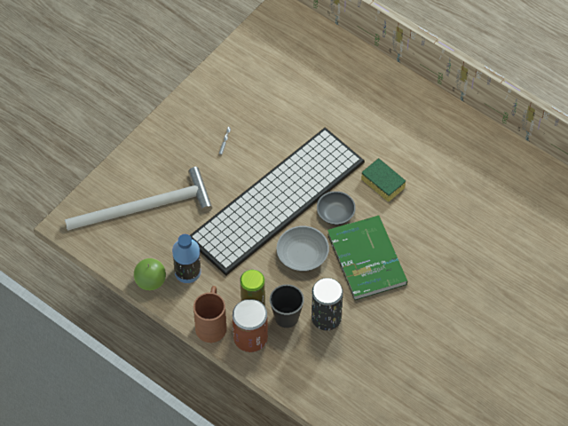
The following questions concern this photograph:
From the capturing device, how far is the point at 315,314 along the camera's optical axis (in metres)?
3.843

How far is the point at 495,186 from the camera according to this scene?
4.082 meters

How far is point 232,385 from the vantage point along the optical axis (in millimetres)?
4670

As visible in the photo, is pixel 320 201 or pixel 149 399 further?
pixel 320 201

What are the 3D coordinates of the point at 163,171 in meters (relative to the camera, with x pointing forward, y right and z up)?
(4.107, -0.276, 0.095)

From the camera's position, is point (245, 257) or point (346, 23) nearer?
point (245, 257)

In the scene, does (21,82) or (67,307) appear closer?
(67,307)

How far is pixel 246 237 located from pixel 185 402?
0.804 m

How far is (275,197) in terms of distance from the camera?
159.38 inches

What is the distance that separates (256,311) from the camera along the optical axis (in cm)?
378.6

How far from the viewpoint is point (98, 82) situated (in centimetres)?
519.2

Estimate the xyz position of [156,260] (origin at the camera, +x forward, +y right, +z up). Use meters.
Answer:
(3.917, -0.279, -0.104)

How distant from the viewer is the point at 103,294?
4817 millimetres

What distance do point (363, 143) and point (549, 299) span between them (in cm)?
57.6

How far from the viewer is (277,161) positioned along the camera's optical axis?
162.21 inches

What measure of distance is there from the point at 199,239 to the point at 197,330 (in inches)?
9.37

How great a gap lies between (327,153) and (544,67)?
131.9 centimetres
